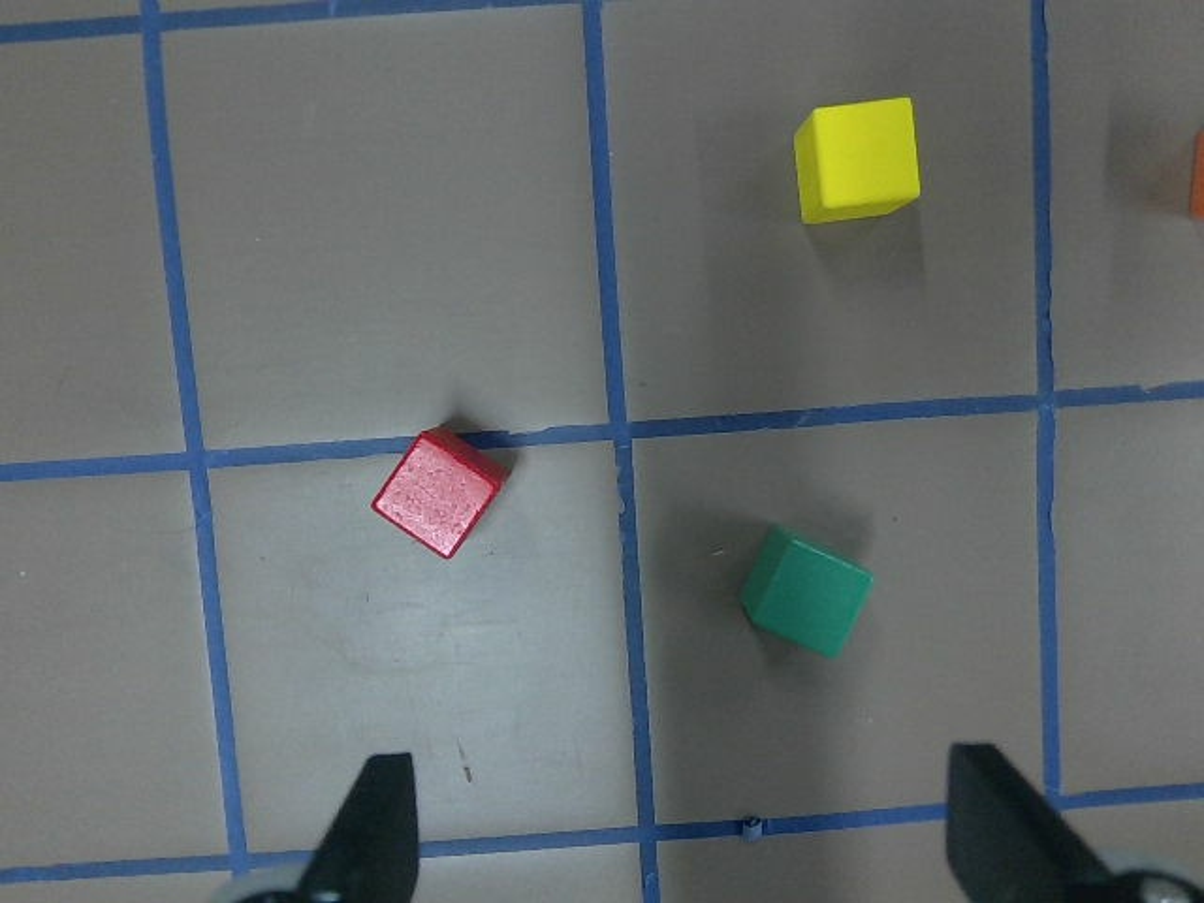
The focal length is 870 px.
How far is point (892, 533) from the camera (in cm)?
49.7
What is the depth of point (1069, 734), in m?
0.510
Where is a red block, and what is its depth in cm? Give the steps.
Position in the image: (444, 484)
Edges: (401, 463), (478, 517)
Size in the image = sqrt((478 - 401)**2 + (517 - 463)**2) = 94 px
Real size ~ 4.7 cm
Depth = focal length * real size / size in the image = 870 * 4.7 / 94 = 43.5 cm
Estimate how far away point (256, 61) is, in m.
0.467
